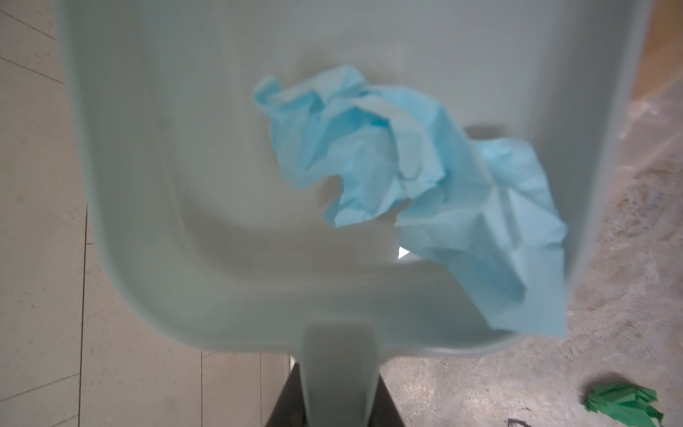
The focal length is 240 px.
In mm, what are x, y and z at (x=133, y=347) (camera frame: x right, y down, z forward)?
(-227, 129, 273)

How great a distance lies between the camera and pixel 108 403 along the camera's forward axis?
24.7 cm

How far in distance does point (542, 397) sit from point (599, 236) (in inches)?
8.22

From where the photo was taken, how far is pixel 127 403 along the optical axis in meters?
0.261

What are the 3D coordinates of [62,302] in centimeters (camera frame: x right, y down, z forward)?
(-26.0, 6.9, 23.0)

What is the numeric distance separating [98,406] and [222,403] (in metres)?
0.170

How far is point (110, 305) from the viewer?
259 millimetres

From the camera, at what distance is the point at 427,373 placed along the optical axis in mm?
370

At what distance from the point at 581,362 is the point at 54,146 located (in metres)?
0.635

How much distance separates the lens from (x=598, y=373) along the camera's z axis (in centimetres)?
29.4

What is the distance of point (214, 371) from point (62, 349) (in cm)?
18.3

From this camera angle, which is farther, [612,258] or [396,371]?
[396,371]

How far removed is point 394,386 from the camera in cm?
38.7

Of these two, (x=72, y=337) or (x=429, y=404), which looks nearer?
(x=72, y=337)

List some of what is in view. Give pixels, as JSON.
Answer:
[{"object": "pale blue dustpan", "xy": [207, 207]}]

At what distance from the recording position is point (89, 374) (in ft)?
0.776

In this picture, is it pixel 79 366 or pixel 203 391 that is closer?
pixel 79 366

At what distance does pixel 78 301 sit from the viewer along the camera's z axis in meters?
0.239
